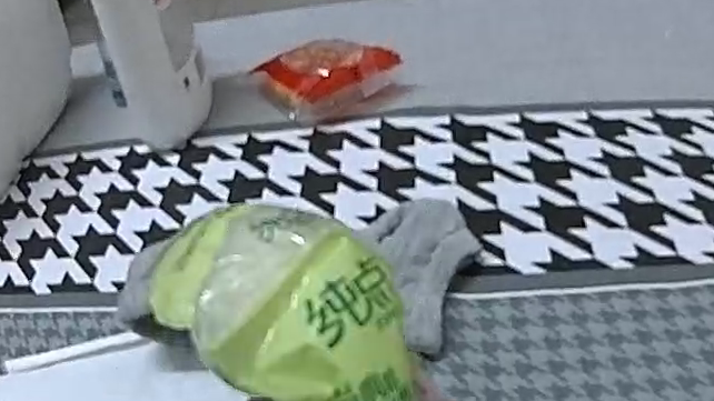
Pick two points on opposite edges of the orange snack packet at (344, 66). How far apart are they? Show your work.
Real size: about 7.1 cm
Opposite edges: (269, 96), (391, 49)
Apparent size = sqrt((391 - 269)^2 + (96 - 49)^2) = 131 px
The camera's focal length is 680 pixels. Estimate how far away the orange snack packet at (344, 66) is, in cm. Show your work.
Depth = focal length * real size / apparent size = 680 * 7.1 / 131 = 36.9 cm
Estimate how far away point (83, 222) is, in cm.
32.8
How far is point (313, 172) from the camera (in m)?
0.328
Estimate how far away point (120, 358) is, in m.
0.250
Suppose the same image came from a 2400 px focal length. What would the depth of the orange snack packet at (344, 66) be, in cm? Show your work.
Depth = focal length * real size / apparent size = 2400 * 7.1 / 131 = 130.1 cm
